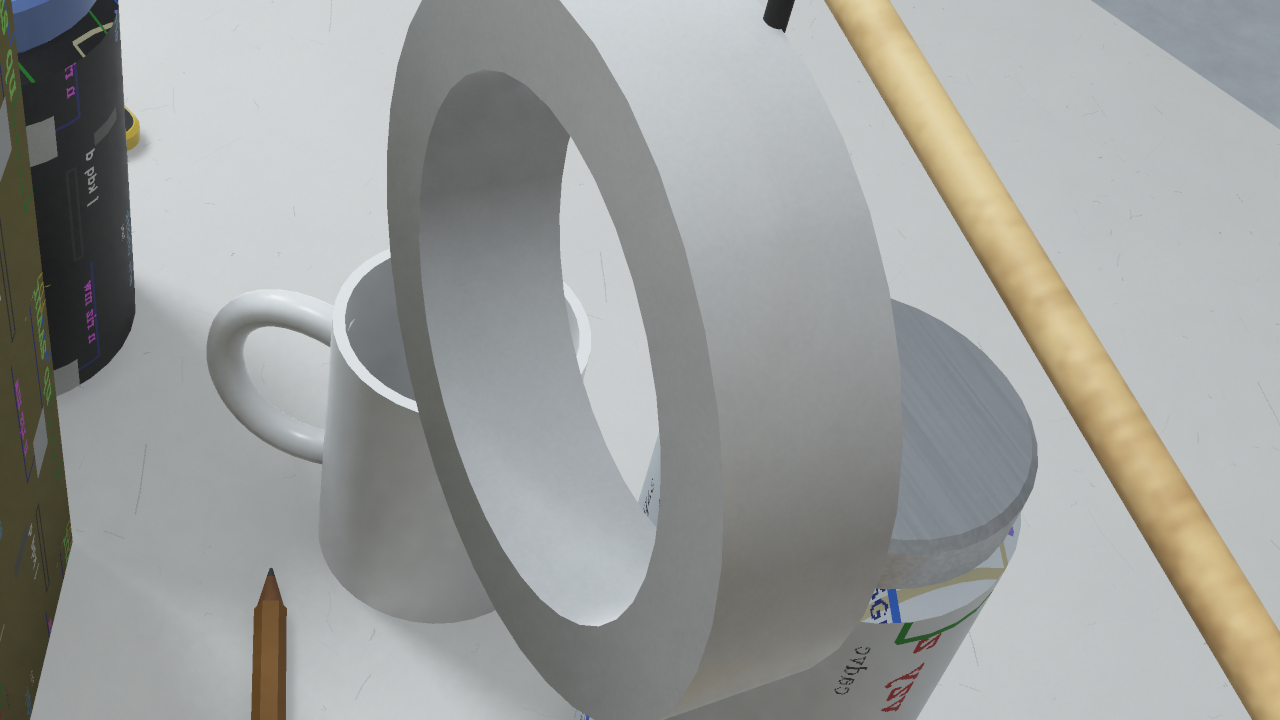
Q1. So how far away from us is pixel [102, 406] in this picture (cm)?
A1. 45.9 cm

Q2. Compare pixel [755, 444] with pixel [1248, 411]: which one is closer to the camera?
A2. Pixel [755, 444]

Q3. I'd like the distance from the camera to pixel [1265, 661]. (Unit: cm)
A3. 13.3 cm

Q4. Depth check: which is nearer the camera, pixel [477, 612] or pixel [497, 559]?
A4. Pixel [497, 559]

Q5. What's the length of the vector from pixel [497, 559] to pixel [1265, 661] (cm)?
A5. 12.8 cm

